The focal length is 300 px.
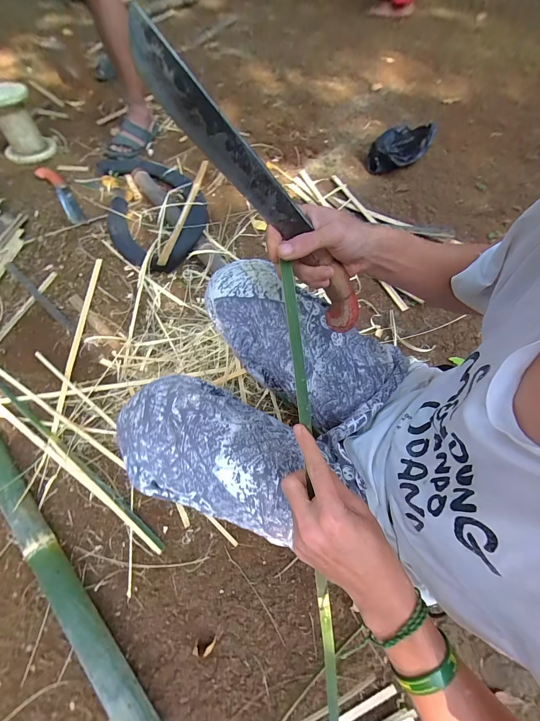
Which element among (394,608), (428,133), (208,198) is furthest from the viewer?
(428,133)

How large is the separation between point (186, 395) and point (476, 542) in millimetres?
297

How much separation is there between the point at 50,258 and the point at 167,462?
978 mm

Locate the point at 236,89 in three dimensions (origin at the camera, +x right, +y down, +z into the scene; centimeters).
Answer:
(-18.5, -145.8, 168.0)

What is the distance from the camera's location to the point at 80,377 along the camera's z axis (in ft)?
2.74

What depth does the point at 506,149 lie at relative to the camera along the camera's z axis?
135.0 cm

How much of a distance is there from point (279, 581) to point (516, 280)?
2.254ft

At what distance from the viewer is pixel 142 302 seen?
0.94 m

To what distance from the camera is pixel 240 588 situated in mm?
620

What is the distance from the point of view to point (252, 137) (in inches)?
60.48

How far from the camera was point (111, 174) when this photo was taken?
1.27 metres

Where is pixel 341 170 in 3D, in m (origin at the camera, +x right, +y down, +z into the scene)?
(0.295, -0.782, 1.273)

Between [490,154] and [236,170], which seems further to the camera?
[490,154]

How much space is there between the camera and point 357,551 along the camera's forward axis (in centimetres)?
24.7

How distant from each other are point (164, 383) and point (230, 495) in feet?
0.49

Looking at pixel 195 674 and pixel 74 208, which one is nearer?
pixel 195 674

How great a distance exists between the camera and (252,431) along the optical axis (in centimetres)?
36.0

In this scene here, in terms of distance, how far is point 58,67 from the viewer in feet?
6.36

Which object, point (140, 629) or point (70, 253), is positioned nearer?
point (140, 629)

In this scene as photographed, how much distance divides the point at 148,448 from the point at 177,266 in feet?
2.71

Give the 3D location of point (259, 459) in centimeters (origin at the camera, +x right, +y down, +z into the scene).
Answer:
(-1.3, 11.7, 34.4)

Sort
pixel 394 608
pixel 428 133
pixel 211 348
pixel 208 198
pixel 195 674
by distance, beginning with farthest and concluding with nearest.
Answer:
pixel 428 133, pixel 208 198, pixel 211 348, pixel 195 674, pixel 394 608

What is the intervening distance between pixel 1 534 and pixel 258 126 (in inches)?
72.60
